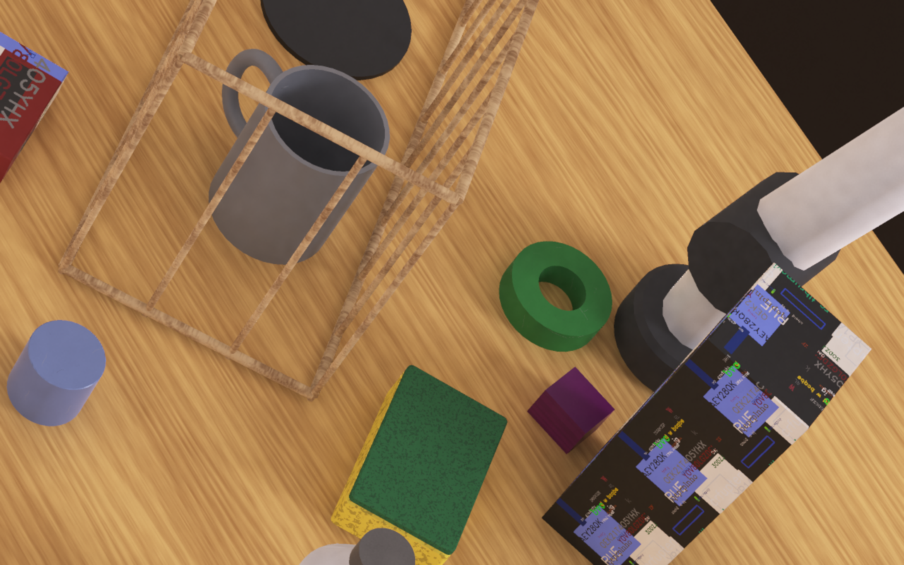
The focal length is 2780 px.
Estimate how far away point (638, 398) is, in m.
1.690
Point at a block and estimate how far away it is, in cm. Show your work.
Pixel: (571, 409)
Edges: (546, 432), (594, 388)
Size in the image = √((594 − 546)² + (432 − 388)²) = 65 px
Actual size ≈ 3.8 cm
Distance = focal length × actual size ÷ size in the image = 2780 × 3.8 ÷ 65 = 162.5 cm
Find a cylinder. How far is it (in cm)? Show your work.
Pixel: (56, 373)
Edges: (29, 419), (83, 326)
Size in the image = √((83 − 29)² + (419 − 326)²) = 108 px
Actual size ≈ 5.8 cm
Distance = focal length × actual size ÷ size in the image = 2780 × 5.8 ÷ 108 = 149.3 cm
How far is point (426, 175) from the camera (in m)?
1.716
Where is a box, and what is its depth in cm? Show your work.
Pixel: (710, 427)
Edges: (657, 387), (755, 479)
Size in the image = √((755 − 657)² + (479 − 387)²) = 134 px
Actual size ≈ 7.2 cm
Distance = focal length × actual size ÷ size in the image = 2780 × 7.2 ÷ 134 = 149.4 cm
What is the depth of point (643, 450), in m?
1.531
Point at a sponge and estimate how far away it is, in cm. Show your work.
Pixel: (421, 466)
Edges: (365, 442), (478, 493)
Size in the image = √((478 − 365)² + (493 − 442)²) = 124 px
Actual size ≈ 6.9 cm
Distance = focal length × actual size ÷ size in the image = 2780 × 6.9 ÷ 124 = 154.7 cm
